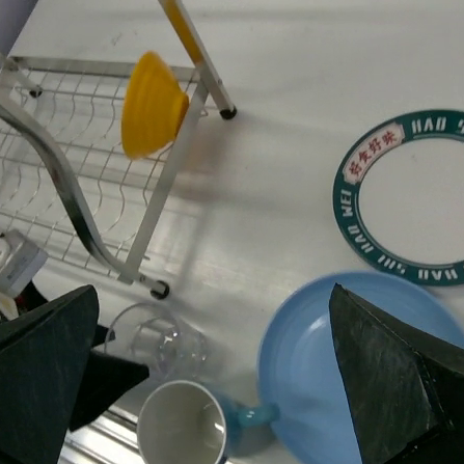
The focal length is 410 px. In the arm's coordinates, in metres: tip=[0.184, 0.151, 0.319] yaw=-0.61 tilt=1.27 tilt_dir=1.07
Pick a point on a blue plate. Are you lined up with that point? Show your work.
Blue plate: at (297, 365)
Spot straight below the gripper: (322, 368)
Error right in the image ~ -0.024 m
Error up in the image ~ 0.004 m
Image right, in the arm's axes = (cos(yaw), sin(yaw)) = (cos(-0.61), sin(-0.61)) = (0.820, -0.573)
Image up, in the arm's axes = (-sin(yaw), cos(yaw)) = (0.573, 0.820)
Move = error right * image right + error up * image up = -0.024 * (0.820, -0.573) + 0.004 * (0.573, 0.820) = (-0.017, 0.017) m
Goal = tip + move = (0.184, 0.151) + (-0.017, 0.017) = (0.167, 0.168) m
Distance to move = sqrt((-0.017)**2 + 0.017**2) = 0.024 m
Lined up (within 0.02 m)? 0.024 >= 0.02, so no
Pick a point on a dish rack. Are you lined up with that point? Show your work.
Dish rack: at (29, 124)
Spot straight below the gripper: (322, 368)
Error right in the image ~ -0.150 m
Error up in the image ~ 0.144 m
Image right, in the arm's axes = (cos(yaw), sin(yaw)) = (cos(-0.61), sin(-0.61)) = (0.820, -0.573)
Image up, in the arm's axes = (-sin(yaw), cos(yaw)) = (0.573, 0.820)
Move = error right * image right + error up * image up = -0.150 * (0.820, -0.573) + 0.144 * (0.573, 0.820) = (-0.040, 0.204) m
Goal = tip + move = (0.184, 0.151) + (-0.040, 0.204) = (0.144, 0.355) m
Distance to move = sqrt((-0.040)**2 + 0.204**2) = 0.208 m
Lined up (within 0.02 m)? 0.208 >= 0.02, so no
